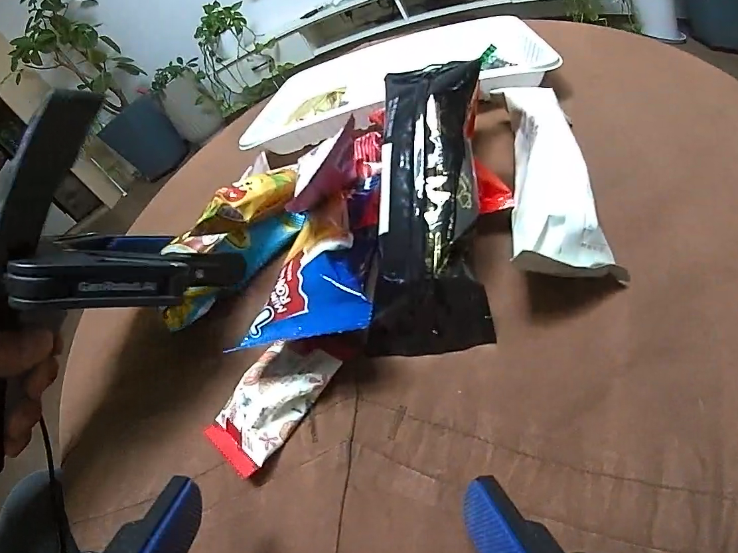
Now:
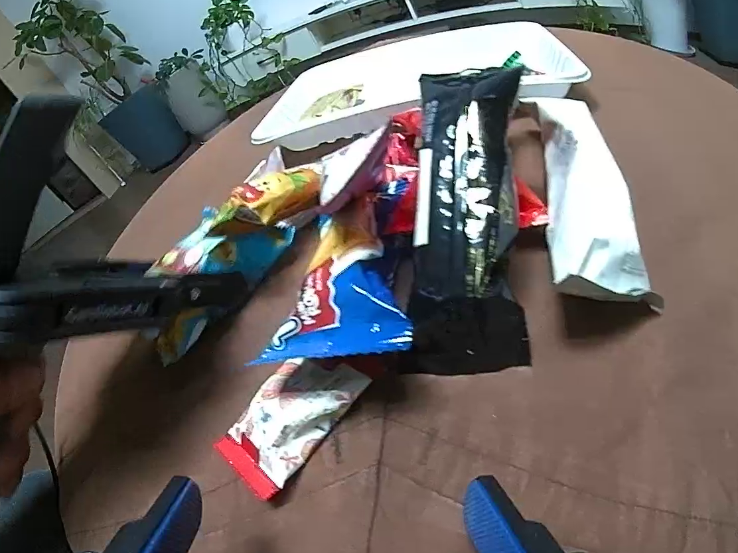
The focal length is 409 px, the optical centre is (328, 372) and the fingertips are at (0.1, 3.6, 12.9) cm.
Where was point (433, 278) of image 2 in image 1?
[394, 263]
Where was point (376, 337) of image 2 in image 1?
[340, 319]
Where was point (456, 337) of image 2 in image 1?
[421, 319]
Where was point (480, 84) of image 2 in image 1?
[438, 79]
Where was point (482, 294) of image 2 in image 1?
[440, 275]
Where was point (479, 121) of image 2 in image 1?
[436, 113]
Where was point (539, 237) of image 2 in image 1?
[505, 221]
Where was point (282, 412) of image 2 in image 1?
[261, 396]
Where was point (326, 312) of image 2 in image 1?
[296, 300]
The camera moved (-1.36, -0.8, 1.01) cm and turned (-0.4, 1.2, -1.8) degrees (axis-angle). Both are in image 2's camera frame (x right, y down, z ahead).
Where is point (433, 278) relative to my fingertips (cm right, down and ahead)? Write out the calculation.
In image 1: (394, 263)
Lens distortion: small
Without the rotation = (394, 263) rotated by (0.4, -1.2, 1.8) degrees = (389, 262)
Parallax in x = 389 - 433 = -44 px
Pixels from centre = 389 - 328 = 61 px
Depth = (focal length * move right - pixels from centre * move ahead) / parallax = (409 * (-1.36) - 61 * 1.01) / (-44) = (-556.24 - 61.61) / (-44) = -617.85 / (-44) = 14.0 cm
Right of the camera ≈ 3.7 cm
Down from the camera ≈ -3.4 cm
From the fingertips = (right, down, depth) - fingertips = (3.7, -3.4, 14.0) - (0.1, 3.6, 12.9) = (3.6, -7.0, 1.1) cm
If I closed now, would that point be between the fingertips? no
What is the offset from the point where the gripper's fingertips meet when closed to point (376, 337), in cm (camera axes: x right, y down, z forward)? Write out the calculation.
In image 1: (340, 319)
Lens distortion: small
Without the rotation = (340, 319) rotated by (0.4, -1.2, 1.8) degrees = (333, 316)
Parallax in x = 333 - 376 = -43 px
Pixels from centre = 333 - 328 = 5 px
Depth = (focal length * move right - pixels from centre * move ahead) / parallax = (409 * (-1.36) - 5 * 1.01) / (-43) = (-556.24 - 5.05) / (-43) = -561.29 / (-43) = 13.1 cm
Right of the camera = (x - centre x) * depth / focal length = (376 - 328) * 13.1 / 409 = 1.5 cm
Down from the camera = (y - centre y) * depth / focal length = (337 - 372) * 13.1 / 409 = -1.1 cm
From the fingertips = (right, down, depth) - fingertips = (1.5, -1.1, 13.1) - (0.1, 3.6, 12.9) = (1.4, -4.7, 0.2) cm
If I closed now, would that point be between the fingertips? no
